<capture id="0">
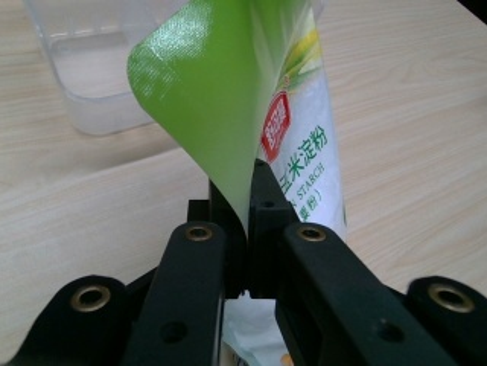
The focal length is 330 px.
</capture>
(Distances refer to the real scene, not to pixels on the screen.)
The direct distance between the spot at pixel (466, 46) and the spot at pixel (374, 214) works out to 41 cm.
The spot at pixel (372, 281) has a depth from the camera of 6 cm.
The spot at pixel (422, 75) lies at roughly 46 cm from the camera.
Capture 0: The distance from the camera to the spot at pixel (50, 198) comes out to 22 cm.
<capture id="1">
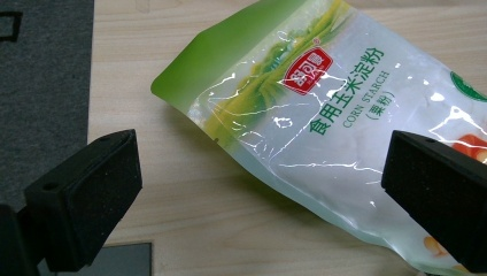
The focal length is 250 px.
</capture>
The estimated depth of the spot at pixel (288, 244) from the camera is 15 cm.
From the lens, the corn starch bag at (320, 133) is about 14 cm away.
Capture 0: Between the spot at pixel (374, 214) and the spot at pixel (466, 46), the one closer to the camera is the spot at pixel (374, 214).
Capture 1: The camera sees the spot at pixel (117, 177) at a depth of 7 cm.
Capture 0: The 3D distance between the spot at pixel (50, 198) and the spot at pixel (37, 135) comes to 6 cm.
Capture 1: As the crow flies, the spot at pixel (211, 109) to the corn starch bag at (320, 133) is 6 cm.
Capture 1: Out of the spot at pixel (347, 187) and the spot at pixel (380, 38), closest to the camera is the spot at pixel (347, 187).
